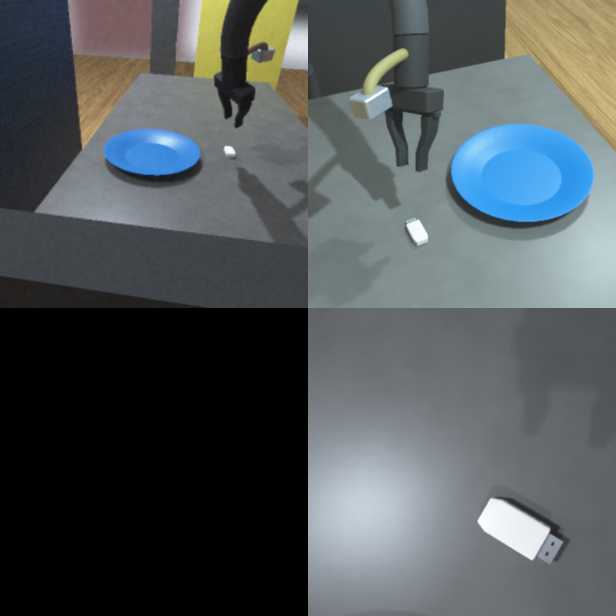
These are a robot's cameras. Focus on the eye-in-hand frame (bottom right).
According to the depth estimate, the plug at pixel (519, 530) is 20.7 cm from the camera.
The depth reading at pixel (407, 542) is 23.0 cm.
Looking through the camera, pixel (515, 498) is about 21.9 cm away.
